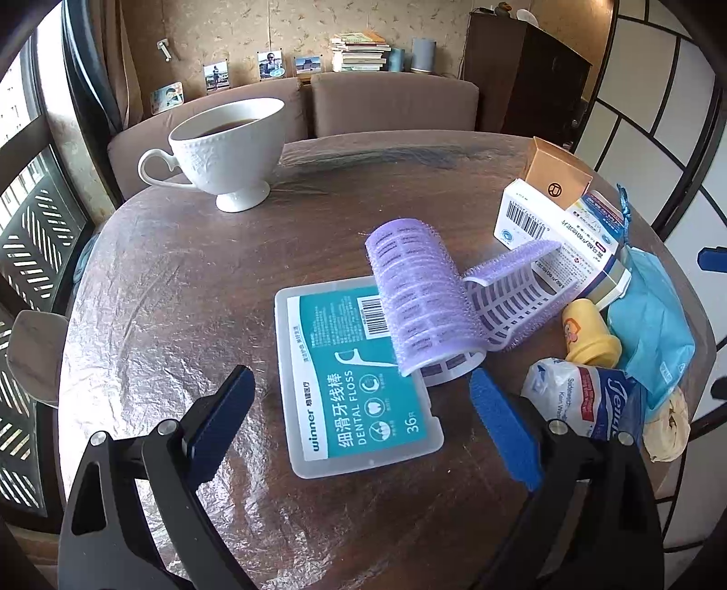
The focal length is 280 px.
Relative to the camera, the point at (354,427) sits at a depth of 10.5 cm.
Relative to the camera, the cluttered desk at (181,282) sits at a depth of 15.0 cm.
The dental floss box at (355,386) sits 11.5 cm from the camera.
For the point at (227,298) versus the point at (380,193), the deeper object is the point at (380,193).
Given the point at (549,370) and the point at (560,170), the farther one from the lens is the point at (560,170).
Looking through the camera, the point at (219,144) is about 12.8 cm away.
